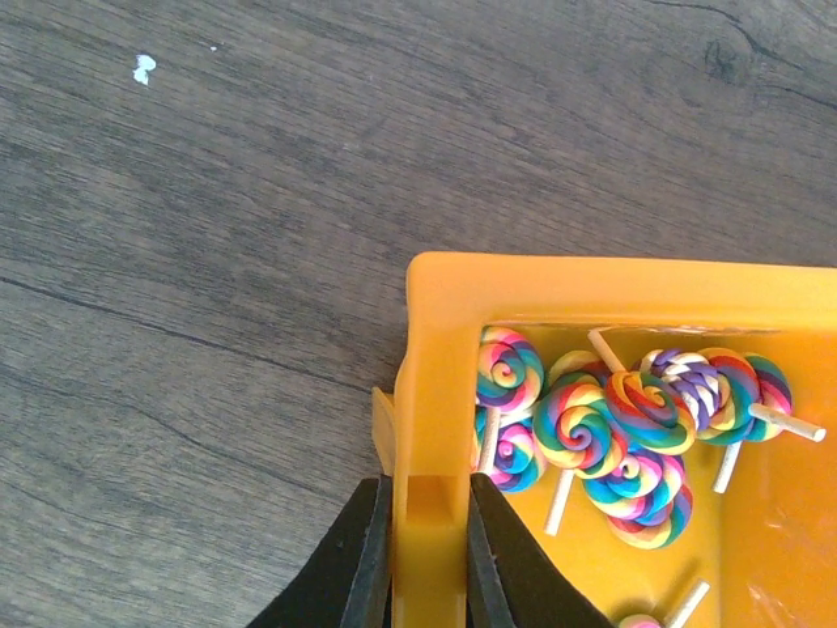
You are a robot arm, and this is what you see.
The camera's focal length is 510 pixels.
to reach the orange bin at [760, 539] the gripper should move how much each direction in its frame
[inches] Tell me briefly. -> Estimate: 3.8 inches right, 1.8 inches down and 1.3 inches forward.
